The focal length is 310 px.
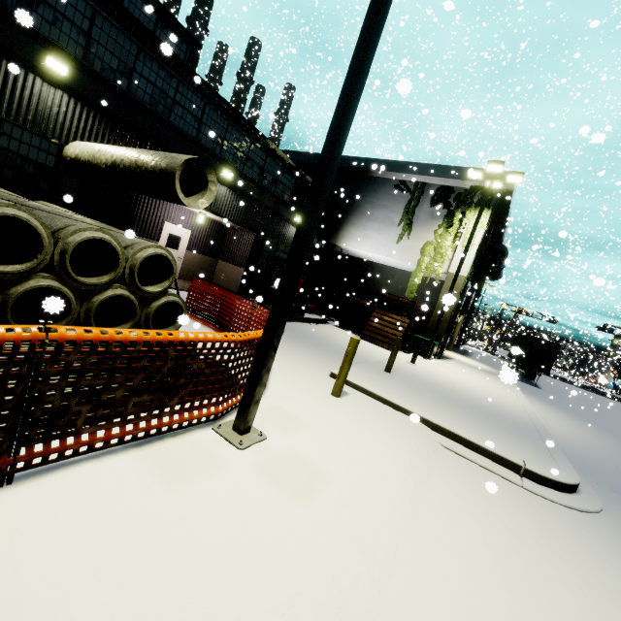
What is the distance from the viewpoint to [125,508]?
96.3 inches

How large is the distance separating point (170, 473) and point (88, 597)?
1.14m

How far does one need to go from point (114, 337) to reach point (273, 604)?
2295 millimetres

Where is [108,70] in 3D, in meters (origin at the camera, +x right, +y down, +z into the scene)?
(-5.98, -7.10, 9.18)

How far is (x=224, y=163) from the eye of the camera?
43.6 feet

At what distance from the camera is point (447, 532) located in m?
3.64

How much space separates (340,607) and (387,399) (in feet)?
16.7

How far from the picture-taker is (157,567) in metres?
2.10

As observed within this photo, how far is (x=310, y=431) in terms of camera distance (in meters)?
4.68

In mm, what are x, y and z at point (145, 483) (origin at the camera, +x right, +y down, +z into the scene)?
(-1466, 1535, 2752)

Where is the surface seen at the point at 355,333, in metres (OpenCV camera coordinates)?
(2.68, 1.36, 18.45)

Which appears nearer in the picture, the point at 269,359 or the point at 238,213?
the point at 269,359

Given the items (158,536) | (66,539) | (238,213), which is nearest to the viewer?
(66,539)

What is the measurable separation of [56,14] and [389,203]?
55.5ft

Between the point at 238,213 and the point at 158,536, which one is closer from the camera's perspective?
the point at 158,536

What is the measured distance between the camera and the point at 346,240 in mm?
21500

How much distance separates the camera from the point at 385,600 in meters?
2.54

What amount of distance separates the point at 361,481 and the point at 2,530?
3265 millimetres

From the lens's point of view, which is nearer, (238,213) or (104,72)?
(104,72)

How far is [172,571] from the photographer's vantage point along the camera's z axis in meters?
2.11

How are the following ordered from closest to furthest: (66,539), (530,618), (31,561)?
(31,561) → (66,539) → (530,618)

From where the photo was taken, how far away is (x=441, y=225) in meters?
18.5

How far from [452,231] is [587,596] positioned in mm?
17511
